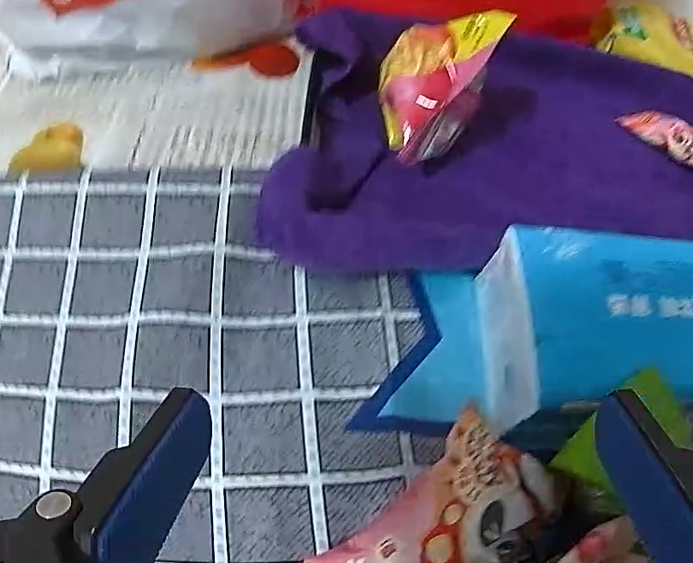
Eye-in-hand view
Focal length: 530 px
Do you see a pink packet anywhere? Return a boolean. True
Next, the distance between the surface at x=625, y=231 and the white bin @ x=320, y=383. White bin not found.
